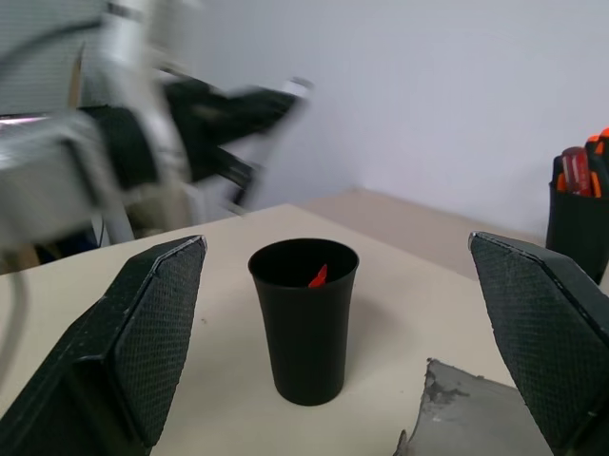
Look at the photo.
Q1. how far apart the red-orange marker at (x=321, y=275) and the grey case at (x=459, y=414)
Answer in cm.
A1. ~13.8cm

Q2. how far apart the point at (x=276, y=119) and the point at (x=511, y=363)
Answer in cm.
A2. ~20.5cm

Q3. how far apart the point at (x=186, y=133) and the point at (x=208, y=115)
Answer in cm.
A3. ~1.7cm

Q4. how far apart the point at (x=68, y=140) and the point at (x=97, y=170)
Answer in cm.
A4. ~1.9cm

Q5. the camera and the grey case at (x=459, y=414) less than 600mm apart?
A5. yep

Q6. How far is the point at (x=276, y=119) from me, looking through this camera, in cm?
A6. ~24.9cm

